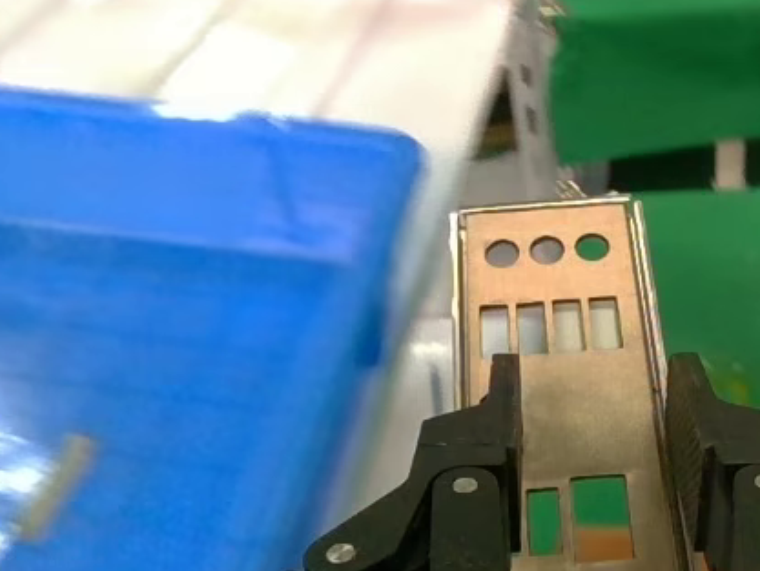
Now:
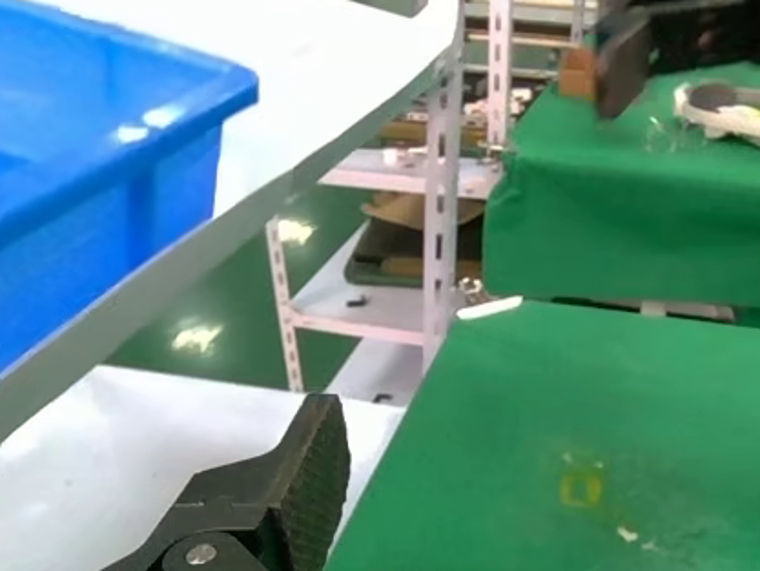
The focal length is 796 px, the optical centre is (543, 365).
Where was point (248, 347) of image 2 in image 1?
hidden
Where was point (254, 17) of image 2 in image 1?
out of view
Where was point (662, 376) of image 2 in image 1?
out of view
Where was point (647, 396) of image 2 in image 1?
out of view
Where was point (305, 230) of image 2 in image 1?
hidden
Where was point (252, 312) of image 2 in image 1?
hidden
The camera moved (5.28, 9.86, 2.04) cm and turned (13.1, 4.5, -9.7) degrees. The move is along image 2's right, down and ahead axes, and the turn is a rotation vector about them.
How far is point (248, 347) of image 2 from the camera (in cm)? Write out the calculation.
Same point in image 1: hidden, so can't triangulate
Estimated depth ~ 226.6 cm
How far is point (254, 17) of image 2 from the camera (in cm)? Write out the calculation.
Same point in image 1: out of view, so can't triangulate
Estimated depth ~ 61.3 cm
